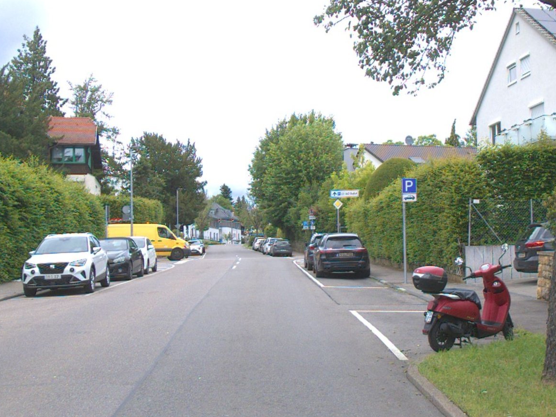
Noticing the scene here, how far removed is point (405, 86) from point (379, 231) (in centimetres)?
2613

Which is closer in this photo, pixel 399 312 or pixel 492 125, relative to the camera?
pixel 399 312

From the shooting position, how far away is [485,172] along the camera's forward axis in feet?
74.7

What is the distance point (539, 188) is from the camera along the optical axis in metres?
22.6

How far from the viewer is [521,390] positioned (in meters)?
7.03

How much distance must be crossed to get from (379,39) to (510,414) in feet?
16.4

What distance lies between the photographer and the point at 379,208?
33.8 meters

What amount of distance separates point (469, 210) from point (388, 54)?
1276cm

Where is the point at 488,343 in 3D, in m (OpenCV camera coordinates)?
(2.66, 1.62, 9.74)

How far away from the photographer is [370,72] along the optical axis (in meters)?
10.3

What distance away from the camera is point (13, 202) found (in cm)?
2509

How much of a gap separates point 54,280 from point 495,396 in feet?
48.2

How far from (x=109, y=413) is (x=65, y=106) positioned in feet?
252

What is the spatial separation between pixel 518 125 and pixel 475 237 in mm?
18580

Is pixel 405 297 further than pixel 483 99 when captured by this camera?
No

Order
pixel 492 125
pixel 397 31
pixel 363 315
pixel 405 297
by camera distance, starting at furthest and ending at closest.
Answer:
1. pixel 492 125
2. pixel 405 297
3. pixel 363 315
4. pixel 397 31

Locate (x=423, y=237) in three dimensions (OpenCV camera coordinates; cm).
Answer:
(488, 95, 2594)

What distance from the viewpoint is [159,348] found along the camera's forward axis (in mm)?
10064

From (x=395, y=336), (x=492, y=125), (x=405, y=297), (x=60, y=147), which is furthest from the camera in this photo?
(x=60, y=147)

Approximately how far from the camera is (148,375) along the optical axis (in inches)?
327

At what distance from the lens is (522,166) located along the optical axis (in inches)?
892

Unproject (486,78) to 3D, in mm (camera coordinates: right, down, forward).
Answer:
(12063, -7153, 44995)

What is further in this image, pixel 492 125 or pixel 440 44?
pixel 492 125
